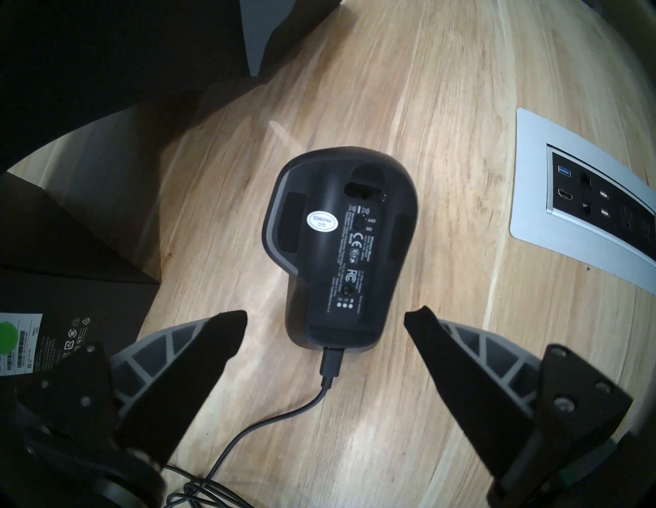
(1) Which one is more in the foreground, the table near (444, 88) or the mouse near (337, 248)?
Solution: The mouse
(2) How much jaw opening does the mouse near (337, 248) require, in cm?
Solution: 7.8 centimetres
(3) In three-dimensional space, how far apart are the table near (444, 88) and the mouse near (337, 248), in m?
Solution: 0.176 metres
